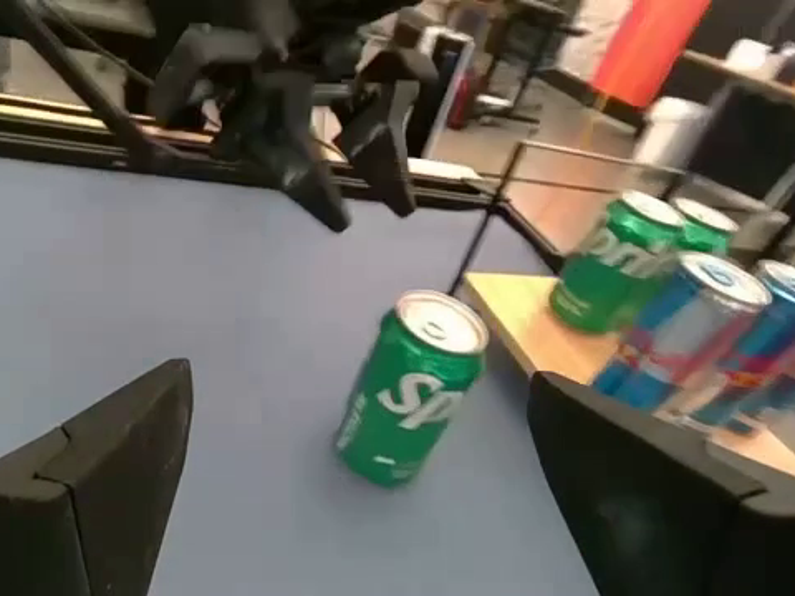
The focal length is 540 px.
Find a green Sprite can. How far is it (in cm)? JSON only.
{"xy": [423, 366], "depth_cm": 29.2}
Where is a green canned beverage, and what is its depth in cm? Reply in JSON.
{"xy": [709, 229], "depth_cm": 43.7}
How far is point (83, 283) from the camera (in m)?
0.44
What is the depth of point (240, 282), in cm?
49.8
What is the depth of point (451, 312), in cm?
31.8
